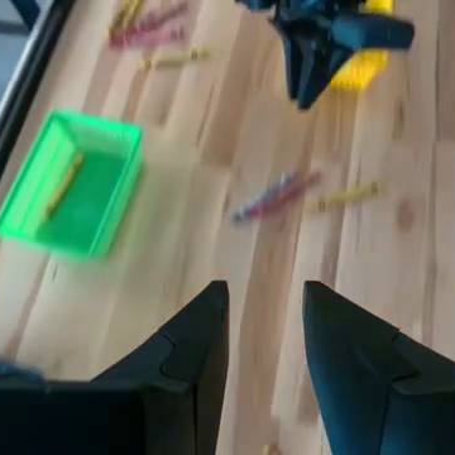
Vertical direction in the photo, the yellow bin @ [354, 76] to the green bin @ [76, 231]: down.
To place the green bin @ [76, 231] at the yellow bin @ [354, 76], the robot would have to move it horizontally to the right in the image.
